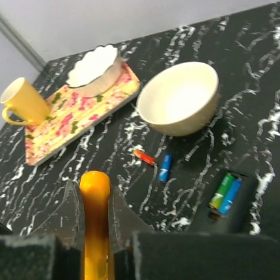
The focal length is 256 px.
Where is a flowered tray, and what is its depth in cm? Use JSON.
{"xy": [81, 115], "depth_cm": 56.4}
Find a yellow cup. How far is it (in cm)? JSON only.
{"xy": [22, 101], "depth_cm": 59.0}
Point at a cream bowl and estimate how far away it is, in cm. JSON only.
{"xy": [179, 98], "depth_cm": 38.0}
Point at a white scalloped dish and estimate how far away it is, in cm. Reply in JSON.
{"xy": [95, 64], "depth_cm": 59.3}
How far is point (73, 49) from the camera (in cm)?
77.6
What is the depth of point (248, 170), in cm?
30.4
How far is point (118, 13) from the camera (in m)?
0.592
